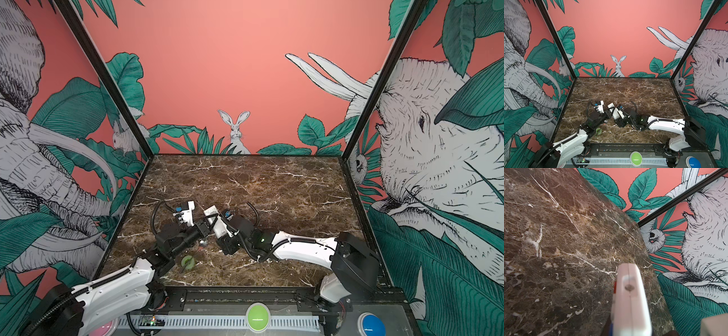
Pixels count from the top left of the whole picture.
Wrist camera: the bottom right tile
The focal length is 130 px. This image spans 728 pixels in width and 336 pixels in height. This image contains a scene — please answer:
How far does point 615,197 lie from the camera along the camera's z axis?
26.85 inches

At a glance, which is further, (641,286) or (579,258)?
(579,258)

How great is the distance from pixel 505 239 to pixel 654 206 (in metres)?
0.791

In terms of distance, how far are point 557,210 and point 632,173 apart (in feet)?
1.421

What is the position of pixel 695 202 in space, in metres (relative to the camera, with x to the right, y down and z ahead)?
(0.500, -0.293, 0.730)

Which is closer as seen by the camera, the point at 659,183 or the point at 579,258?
the point at 579,258

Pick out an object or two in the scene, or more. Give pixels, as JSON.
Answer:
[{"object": "remote control", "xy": [629, 314]}]

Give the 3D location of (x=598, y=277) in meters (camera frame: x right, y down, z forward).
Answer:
(-0.046, 0.062, 0.335)

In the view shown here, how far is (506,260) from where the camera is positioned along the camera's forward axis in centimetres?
20.0

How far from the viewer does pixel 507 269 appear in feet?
0.646

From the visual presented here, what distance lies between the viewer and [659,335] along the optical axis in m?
0.464

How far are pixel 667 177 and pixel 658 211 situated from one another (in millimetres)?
231

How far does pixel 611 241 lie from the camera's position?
46.5 centimetres

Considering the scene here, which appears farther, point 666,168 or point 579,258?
point 666,168

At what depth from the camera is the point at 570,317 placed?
0.782ft

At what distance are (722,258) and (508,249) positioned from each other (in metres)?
0.817

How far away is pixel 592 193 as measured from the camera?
0.507 m

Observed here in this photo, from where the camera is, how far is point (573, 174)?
45.3 centimetres
